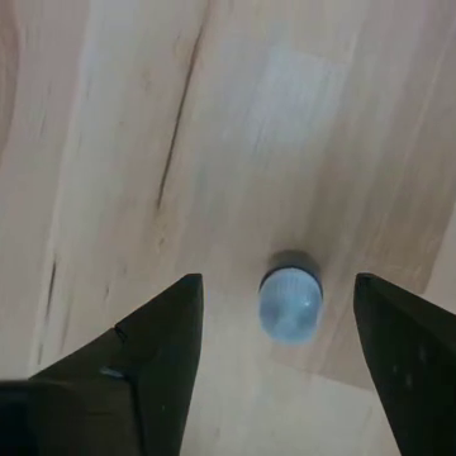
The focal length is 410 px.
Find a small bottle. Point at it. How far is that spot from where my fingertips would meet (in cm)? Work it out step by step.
Where the fingertips would meet: at (289, 298), depth ≈ 10.9 cm
Small bottle: at (291, 297), depth ≈ 10.3 cm
Forward = object depth - fingertip depth = 10.3 - 10.9 = -0.6 cm
Right of the fingertips ≈ 0.0 cm
Down from the fingertips ≈ -0.1 cm
Straight-line distance = sqrt(forward^2 + right^2 + down^2) = sqrt((-0.6)^2 + 0.0^2 + (-0.1)^2) = 0.6 cm
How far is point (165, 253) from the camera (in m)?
0.146
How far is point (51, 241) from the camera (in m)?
0.151
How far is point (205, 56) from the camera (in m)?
0.135
